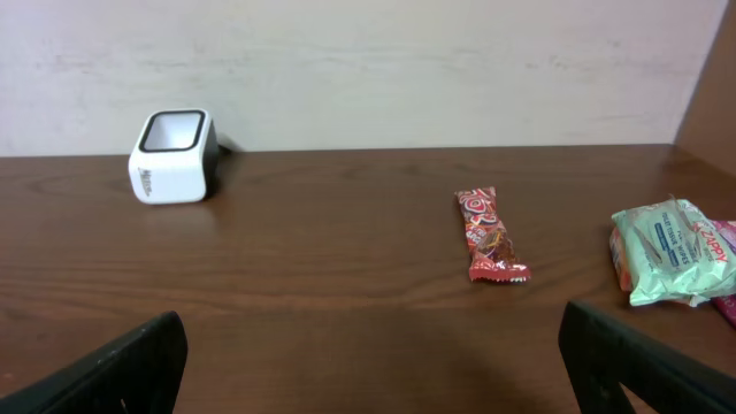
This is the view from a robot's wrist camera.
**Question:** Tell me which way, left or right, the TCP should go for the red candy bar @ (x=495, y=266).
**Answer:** Right, that's it.

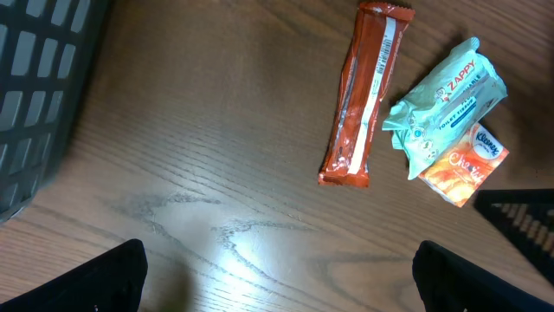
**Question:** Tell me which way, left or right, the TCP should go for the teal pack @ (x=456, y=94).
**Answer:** Right, that's it.

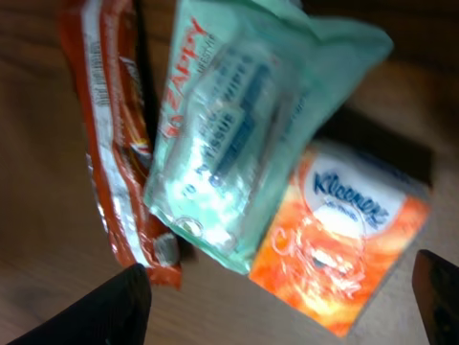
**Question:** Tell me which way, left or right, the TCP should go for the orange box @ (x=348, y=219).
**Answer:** Right, that's it.

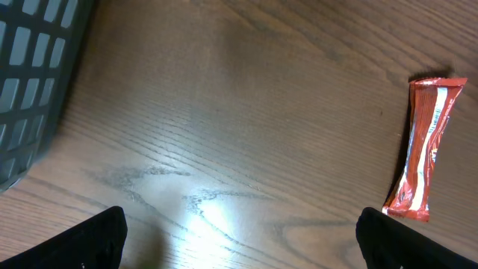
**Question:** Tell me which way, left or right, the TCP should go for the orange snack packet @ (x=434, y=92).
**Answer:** Right, that's it.

